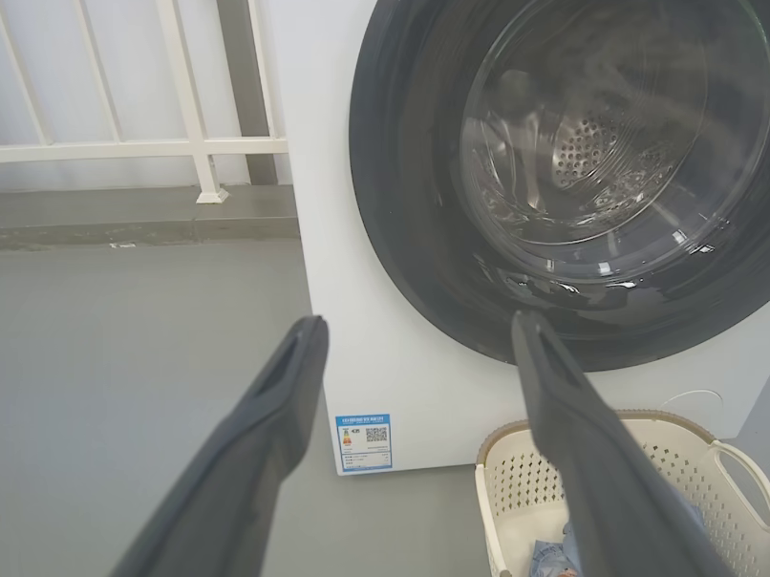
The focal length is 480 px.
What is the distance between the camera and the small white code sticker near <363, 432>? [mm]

Its depth is about 560 millimetres.

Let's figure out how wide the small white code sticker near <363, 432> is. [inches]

I'd put it at 2.4 inches.

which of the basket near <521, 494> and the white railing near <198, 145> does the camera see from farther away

The white railing, by depth.

